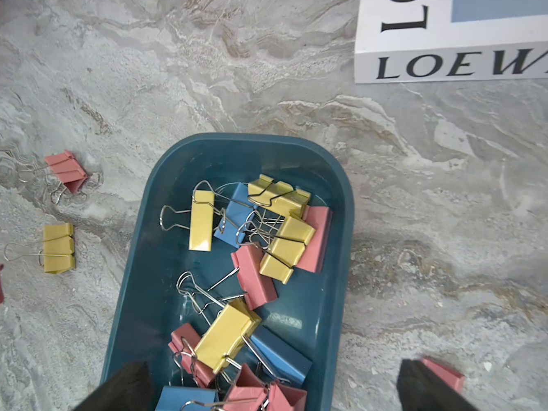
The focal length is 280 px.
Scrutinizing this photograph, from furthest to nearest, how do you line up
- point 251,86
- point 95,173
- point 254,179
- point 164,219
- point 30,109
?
point 30,109 > point 95,173 > point 251,86 > point 254,179 > point 164,219

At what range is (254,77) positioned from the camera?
0.975ft

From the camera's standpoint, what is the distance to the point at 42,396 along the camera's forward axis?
0.960ft

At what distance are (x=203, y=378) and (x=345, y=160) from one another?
21.3cm

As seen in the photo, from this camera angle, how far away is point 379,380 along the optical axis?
0.678 ft

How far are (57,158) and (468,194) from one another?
437 mm

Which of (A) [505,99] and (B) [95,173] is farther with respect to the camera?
(B) [95,173]

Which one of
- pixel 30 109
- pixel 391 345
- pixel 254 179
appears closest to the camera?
pixel 391 345

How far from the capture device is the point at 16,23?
1.490ft

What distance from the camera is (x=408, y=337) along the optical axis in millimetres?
207

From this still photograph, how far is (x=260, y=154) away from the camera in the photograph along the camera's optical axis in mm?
227

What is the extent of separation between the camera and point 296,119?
0.273 meters

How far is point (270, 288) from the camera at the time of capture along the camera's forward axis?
23.2 cm

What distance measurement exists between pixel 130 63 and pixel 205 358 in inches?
13.36

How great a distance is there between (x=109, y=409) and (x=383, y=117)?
0.847ft

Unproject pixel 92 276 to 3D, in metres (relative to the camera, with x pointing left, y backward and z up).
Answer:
(0.203, -0.307, -0.075)

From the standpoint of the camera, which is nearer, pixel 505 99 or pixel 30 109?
pixel 505 99

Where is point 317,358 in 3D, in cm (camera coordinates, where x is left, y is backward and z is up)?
(-3.5, -21.4, -11.4)

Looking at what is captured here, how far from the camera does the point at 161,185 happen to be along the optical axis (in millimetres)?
232

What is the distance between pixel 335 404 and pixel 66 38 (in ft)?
1.781

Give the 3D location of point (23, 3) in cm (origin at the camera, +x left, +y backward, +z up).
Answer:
(40.4, -45.9, 30.3)

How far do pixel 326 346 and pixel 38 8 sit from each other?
0.610 meters

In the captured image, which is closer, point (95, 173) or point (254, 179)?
point (254, 179)
